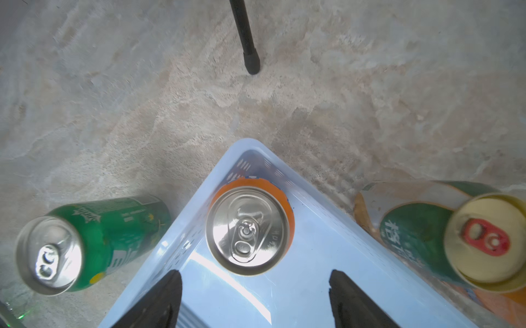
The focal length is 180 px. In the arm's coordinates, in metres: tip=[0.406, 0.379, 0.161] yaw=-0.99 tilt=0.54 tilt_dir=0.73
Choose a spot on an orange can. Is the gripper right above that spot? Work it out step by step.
Orange can: at (247, 229)
Spot straight below the gripper: (260, 257)
Offset right in the image ≈ -0.008 m
Offset up in the image ≈ 0.016 m
Image right, in the arm's axes = (cos(yaw), sin(yaw)) = (cos(-0.99), sin(-0.99)) = (0.549, -0.836)
Image up, in the arm's axes = (-sin(yaw), cos(yaw)) = (0.836, 0.549)
Move = offset right · image right + offset up · image up = -0.008 · (0.549, -0.836) + 0.016 · (0.836, 0.549) = (0.009, 0.015) m
Goal = tip + move = (0.406, 0.379) + (0.009, 0.015) = (0.415, 0.394) m
Distance to move = √(0.009² + 0.015²) = 0.017 m
Lined up (within 0.02 m)? 0.017 < 0.02, so yes
